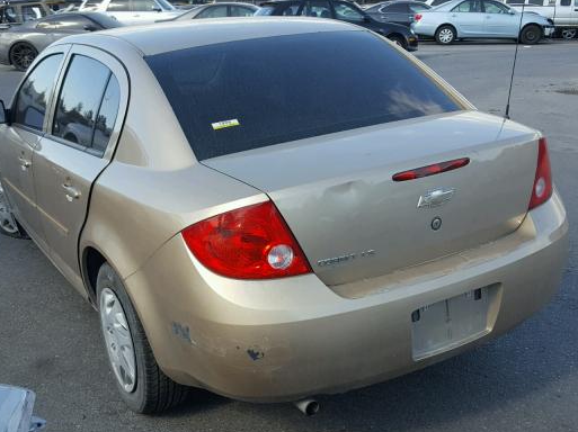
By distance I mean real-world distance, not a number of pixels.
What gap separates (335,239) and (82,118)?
5.60 feet

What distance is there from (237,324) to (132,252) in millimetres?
641

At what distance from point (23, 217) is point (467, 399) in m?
3.02

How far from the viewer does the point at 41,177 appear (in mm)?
4025

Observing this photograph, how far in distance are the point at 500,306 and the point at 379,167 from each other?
0.80 meters

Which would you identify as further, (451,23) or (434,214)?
(451,23)

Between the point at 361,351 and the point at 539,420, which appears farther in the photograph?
the point at 539,420

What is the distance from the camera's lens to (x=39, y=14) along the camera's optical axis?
21432mm

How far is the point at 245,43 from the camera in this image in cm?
363

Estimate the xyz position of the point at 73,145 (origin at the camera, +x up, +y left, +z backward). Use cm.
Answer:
(36, 109, -368)

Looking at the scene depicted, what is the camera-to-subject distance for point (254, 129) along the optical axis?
3123 millimetres

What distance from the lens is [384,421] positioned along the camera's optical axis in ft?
10.5

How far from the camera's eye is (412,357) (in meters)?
2.79

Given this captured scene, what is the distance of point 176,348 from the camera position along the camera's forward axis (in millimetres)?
2788

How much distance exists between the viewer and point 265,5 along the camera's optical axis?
21.9 metres

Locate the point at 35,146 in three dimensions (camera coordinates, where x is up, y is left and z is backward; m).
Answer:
(0.40, 1.45, -4.15)

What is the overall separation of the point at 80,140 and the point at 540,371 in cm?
254

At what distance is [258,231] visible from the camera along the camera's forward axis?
2588 mm

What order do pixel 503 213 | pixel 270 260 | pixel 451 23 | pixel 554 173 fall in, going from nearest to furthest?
1. pixel 270 260
2. pixel 503 213
3. pixel 554 173
4. pixel 451 23

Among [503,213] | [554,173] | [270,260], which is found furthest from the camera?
[554,173]

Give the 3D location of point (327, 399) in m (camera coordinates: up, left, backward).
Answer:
(-0.86, -0.18, -3.38)

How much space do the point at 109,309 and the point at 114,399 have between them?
45 centimetres

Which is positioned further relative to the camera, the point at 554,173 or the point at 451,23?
the point at 451,23
